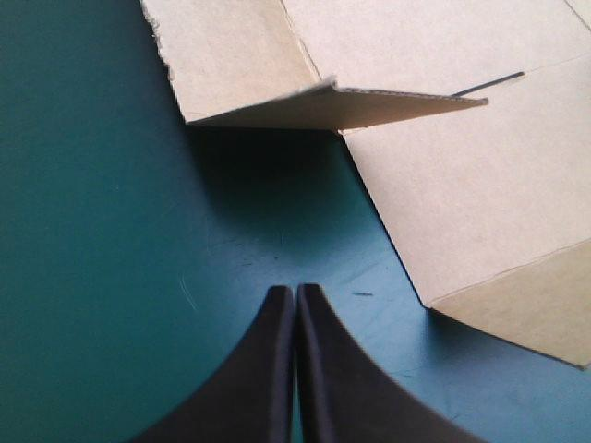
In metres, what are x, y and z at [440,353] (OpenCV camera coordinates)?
(0.068, 0.071, 0.210)

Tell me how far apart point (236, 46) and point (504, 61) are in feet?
0.520

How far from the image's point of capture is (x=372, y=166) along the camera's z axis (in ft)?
0.799

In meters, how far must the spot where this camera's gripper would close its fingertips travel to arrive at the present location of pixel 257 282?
0.101

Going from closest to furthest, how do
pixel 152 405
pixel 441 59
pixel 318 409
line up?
pixel 318 409 < pixel 152 405 < pixel 441 59

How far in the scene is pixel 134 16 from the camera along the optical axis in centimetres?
27.6

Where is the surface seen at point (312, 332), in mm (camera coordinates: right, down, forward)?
(4, 27, 90)

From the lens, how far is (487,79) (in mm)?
268

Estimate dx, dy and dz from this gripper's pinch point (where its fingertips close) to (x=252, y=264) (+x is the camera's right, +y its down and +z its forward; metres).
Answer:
(-0.021, 0.001, 0.102)

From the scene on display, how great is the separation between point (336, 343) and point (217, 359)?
13.4 centimetres

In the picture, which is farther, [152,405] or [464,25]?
[464,25]

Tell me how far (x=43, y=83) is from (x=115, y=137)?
0.055m

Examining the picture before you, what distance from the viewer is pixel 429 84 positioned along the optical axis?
26.6 cm

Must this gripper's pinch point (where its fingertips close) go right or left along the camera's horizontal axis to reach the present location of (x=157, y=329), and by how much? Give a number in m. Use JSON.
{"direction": "left", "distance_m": 0.063}

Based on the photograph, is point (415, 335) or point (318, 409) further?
point (415, 335)

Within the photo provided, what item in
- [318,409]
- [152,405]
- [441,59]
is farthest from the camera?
[441,59]

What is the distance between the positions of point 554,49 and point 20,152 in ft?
1.012

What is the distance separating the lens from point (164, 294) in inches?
8.49

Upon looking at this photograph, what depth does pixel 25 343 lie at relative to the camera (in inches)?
8.11

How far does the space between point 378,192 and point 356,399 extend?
176mm

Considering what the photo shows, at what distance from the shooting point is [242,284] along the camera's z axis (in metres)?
0.218

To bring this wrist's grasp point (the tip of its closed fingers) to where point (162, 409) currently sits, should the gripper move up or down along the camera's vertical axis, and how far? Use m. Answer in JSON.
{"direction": "down", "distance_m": 0.059}

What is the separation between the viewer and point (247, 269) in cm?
22.1

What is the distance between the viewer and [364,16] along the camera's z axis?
283 mm

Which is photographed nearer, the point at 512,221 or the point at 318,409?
the point at 318,409

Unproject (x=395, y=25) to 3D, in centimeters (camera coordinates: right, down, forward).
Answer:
(6.3, -10.6, 28.1)
